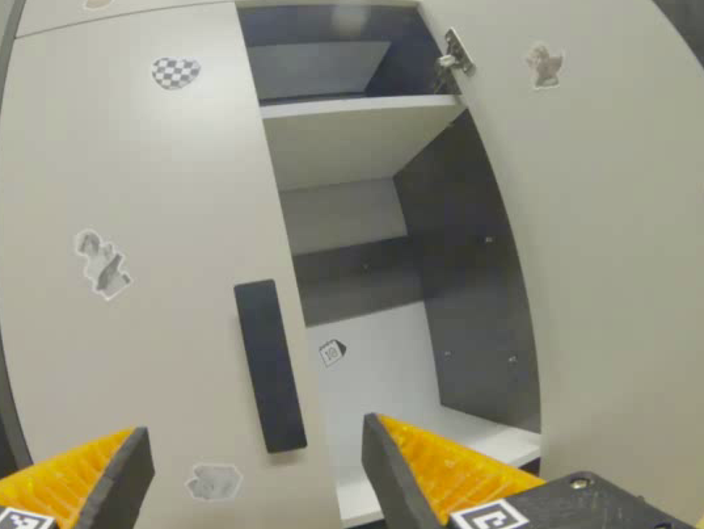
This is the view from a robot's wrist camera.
1. Estimate the real-world distance between the surface at column 231, row 402 and the surface at column 169, row 180. I need it in inches. Tell me briefly.
approx 8.2 inches
2. what is distance of the surface at column 586, row 95 to the camera
I need it in inches. Tell me briefly.
Around 11.0 inches.
3. Compute the depth of the surface at column 552, row 422 in camera coordinates. I need it in inches. Tell me briefly.
Around 15.4 inches.
4. Work out how far the surface at column 231, row 402 is from the camera's viewpoint. I need it in inches. Tell me briefly.
Its depth is about 11.7 inches.
5. What's the range from the camera to the surface at column 538, row 192, in inches? Tell me briefly.
14.5 inches, roughly.
